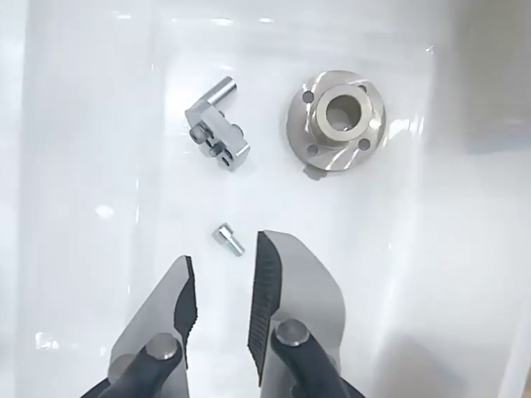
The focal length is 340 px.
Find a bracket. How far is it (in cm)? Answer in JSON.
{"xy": [217, 128], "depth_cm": 19.6}
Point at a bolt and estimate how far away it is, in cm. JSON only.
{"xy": [228, 240], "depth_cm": 21.5}
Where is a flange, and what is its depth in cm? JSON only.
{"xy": [335, 121], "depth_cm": 19.4}
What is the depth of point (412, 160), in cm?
20.4
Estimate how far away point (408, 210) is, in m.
0.208
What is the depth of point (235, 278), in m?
0.222
